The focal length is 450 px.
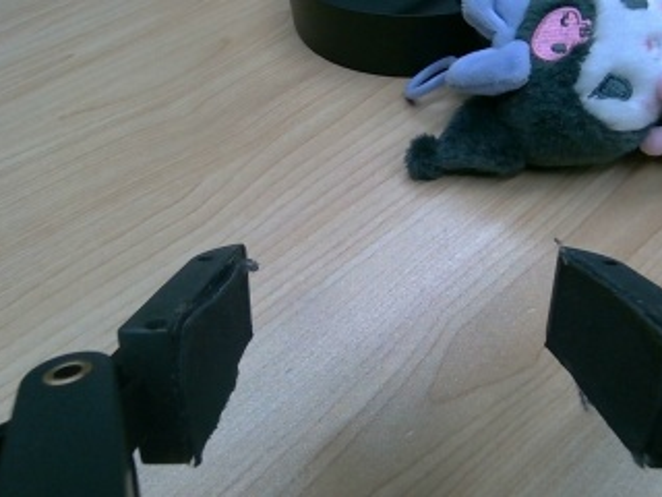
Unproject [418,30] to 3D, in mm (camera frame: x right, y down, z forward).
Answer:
(40, -98, 199)

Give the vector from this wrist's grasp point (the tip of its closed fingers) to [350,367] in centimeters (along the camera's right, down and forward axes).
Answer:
(-1.0, 2.9, 2.7)

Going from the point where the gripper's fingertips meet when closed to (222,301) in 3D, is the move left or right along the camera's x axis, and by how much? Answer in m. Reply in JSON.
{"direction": "left", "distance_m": 0.037}

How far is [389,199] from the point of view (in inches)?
6.94

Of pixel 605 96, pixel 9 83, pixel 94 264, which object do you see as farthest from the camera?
pixel 9 83

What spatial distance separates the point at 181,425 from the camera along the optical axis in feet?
0.236

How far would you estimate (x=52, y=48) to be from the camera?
28.1 centimetres

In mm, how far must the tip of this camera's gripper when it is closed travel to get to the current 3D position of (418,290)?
41

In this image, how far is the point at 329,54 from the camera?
0.232m

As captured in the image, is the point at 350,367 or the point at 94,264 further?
the point at 94,264

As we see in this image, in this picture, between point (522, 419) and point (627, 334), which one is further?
point (522, 419)

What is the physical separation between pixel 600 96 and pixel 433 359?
3.98 inches

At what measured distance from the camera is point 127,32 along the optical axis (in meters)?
0.281

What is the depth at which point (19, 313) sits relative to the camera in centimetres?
16.9

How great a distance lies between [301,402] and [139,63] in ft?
0.715

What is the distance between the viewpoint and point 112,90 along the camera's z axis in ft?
0.809

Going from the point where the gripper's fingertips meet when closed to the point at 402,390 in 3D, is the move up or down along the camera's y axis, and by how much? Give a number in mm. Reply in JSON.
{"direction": "down", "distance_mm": 35}

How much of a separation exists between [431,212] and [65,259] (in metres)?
0.144

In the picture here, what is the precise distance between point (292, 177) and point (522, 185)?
0.093 metres

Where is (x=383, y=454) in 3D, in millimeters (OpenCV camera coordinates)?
(15, 57, 124)

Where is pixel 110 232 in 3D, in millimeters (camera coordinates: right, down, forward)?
(-89, -6, 187)

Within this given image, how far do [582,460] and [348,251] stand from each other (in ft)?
0.315

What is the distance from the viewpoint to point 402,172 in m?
0.184

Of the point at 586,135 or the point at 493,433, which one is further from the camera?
the point at 586,135

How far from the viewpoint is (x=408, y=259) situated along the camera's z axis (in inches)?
6.27

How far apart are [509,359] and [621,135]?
83 millimetres

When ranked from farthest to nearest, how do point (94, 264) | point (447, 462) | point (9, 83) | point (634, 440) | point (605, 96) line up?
point (9, 83) → point (94, 264) → point (605, 96) → point (447, 462) → point (634, 440)
